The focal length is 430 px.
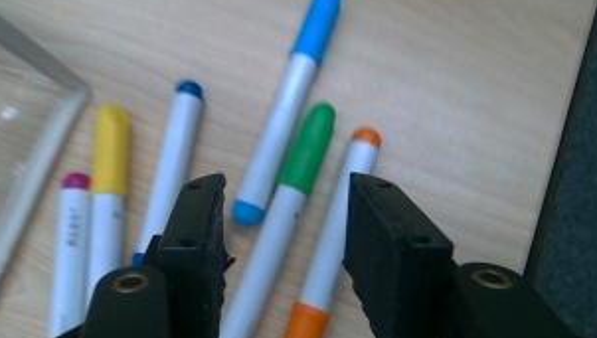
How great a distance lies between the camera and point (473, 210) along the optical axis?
219 millimetres

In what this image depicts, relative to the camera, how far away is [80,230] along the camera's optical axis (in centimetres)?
18.9

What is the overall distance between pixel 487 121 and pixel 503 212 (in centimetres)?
4.7

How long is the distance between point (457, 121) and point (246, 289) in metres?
0.136

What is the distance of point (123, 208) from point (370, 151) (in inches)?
4.79

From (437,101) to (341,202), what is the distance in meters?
0.078

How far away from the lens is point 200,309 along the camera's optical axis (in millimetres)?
72

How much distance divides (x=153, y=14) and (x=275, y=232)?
0.142m

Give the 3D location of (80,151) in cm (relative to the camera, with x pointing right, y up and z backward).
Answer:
(-11.4, 0.9, -21.2)

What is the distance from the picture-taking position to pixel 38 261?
0.644 feet

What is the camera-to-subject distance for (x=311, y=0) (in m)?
0.244

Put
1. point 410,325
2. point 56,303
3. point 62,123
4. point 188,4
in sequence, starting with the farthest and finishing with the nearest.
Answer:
1. point 188,4
2. point 62,123
3. point 56,303
4. point 410,325

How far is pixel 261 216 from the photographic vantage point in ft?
0.661

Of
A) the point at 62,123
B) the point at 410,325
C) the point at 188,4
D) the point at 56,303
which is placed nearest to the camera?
the point at 410,325

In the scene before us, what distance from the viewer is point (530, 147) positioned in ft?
0.752

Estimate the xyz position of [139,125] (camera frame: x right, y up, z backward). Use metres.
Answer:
(-0.084, 0.023, -0.218)

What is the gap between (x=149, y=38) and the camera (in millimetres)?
232

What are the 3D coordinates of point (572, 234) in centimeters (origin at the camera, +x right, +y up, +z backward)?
(52.2, -12.6, -88.4)

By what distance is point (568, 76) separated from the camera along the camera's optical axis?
241mm

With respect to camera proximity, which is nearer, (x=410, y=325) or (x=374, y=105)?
(x=410, y=325)

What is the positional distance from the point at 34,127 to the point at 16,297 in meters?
0.087

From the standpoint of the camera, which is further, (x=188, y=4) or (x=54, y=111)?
(x=188, y=4)
